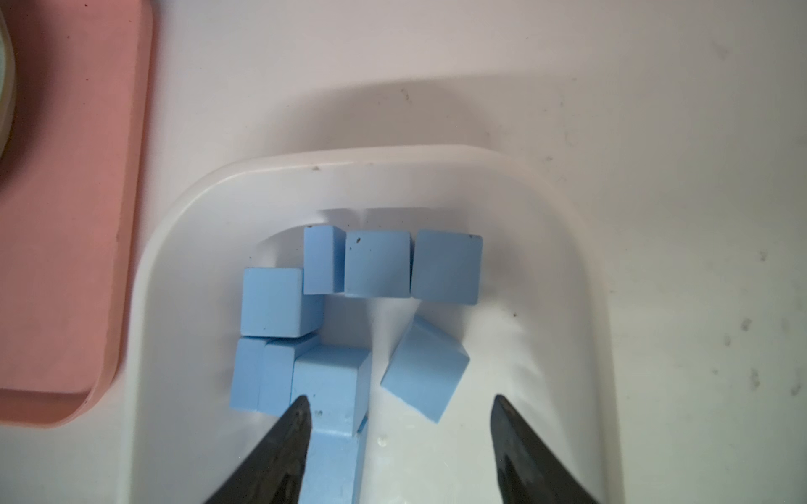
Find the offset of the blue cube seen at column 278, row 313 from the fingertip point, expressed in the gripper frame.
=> left by 2 inches; up by 0 inches; forward by 2 inches
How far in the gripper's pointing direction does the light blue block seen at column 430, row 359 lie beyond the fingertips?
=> 1 inch
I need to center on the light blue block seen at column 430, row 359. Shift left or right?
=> right
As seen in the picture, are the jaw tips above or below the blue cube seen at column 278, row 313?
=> below
